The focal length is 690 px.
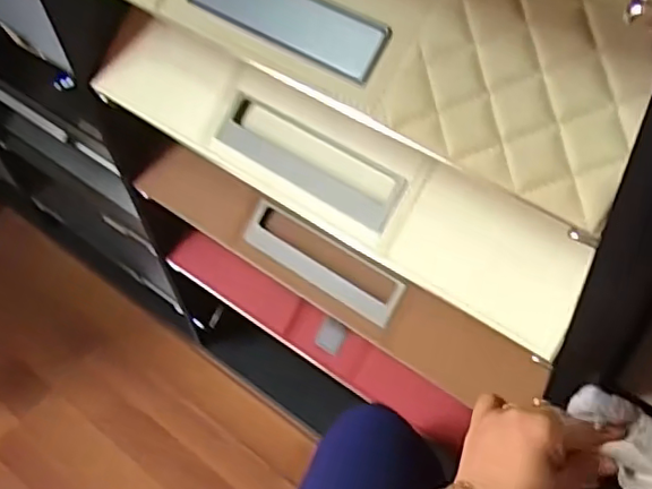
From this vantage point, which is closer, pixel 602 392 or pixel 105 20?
pixel 602 392

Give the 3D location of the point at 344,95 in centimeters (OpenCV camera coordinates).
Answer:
(1.3, -10.1, 46.9)

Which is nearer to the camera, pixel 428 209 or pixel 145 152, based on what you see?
pixel 428 209

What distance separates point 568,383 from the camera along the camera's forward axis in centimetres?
48.7

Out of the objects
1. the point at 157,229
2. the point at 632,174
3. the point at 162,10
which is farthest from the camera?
the point at 157,229

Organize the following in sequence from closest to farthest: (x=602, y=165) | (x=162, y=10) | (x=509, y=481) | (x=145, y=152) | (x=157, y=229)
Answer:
(x=602, y=165) < (x=509, y=481) < (x=162, y=10) < (x=145, y=152) < (x=157, y=229)

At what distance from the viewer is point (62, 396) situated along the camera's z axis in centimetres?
117.1

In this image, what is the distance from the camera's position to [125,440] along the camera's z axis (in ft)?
3.77

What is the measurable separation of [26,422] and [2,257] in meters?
0.42

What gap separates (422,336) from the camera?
64.6cm

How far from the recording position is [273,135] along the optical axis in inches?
25.45

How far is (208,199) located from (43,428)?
51.0 centimetres

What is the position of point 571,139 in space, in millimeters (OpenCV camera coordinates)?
(146, -62, 396)

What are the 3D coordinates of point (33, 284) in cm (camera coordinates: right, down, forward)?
(-56.4, 7.9, 139.3)

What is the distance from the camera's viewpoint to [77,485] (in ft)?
3.26

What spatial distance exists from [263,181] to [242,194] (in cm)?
13.4

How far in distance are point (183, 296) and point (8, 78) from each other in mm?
466

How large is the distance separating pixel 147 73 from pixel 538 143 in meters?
0.44

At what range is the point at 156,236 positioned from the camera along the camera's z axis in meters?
0.95

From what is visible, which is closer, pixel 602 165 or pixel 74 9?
pixel 602 165

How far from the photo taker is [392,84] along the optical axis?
0.46 m

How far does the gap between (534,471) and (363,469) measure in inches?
10.34

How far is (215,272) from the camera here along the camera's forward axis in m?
0.92
